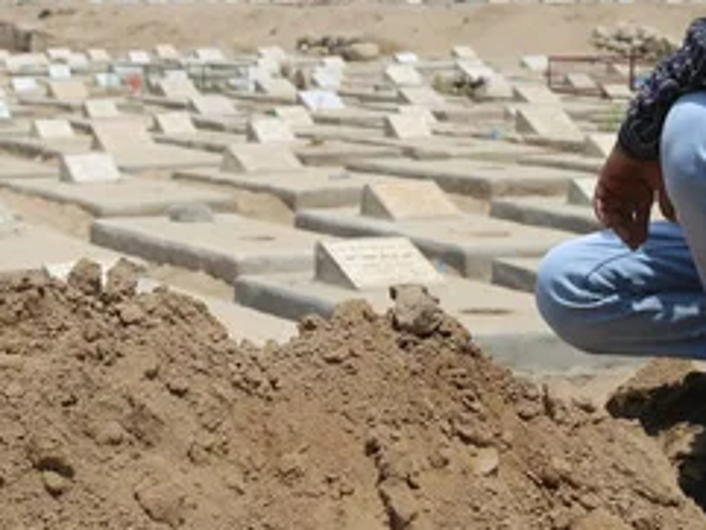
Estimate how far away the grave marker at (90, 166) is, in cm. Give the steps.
Opposite edges: (60, 171), (119, 168)
Actual size parallel to the image plane: about 30.6 cm
Apparent size = sqrt((119 - 60)^2 + (171 - 168)^2) = 59 px
Focal length: about 2010 px
Depth = focal length * actual size / apparent size = 2010 * 30.6 / 59 = 1042.5 cm
